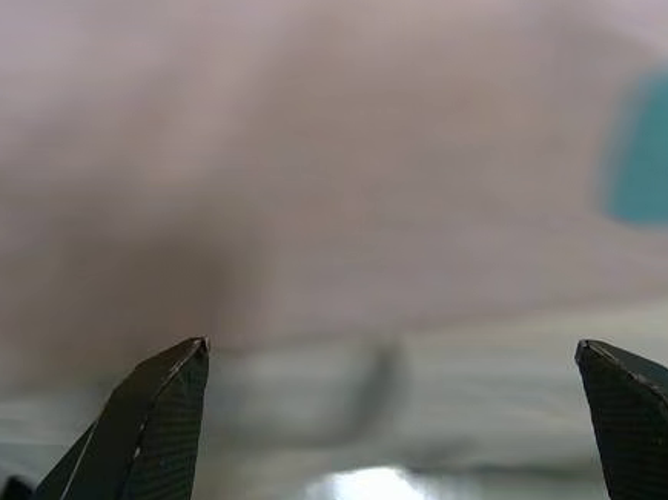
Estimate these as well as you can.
### Tell me which of the point at (344, 387) and the point at (200, 378) is more distant from the lens.
A) the point at (344, 387) B) the point at (200, 378)
A

### Camera-to-point at (638, 434) range?
A) 8.7 cm B) 17.8 cm
A

### Depth to the point at (188, 440), please.
A) 9.9 cm B) 6.0 cm
A

### Could you estimate how far the point at (415, 361) is from the camera?
A) 38.8 cm B) 22.4 cm C) 12.9 cm D) 7.4 cm
B

